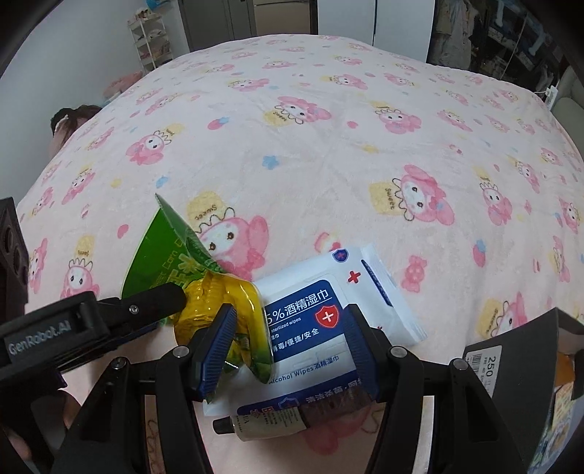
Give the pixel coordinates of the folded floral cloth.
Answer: I can't answer that: there isn't a folded floral cloth in the photo.
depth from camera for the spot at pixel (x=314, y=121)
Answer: 265 millimeters
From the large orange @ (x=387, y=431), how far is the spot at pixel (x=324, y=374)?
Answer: There isn't a large orange in this view.
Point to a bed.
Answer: (x=365, y=127)
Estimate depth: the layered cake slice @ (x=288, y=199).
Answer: I don't see a layered cake slice.
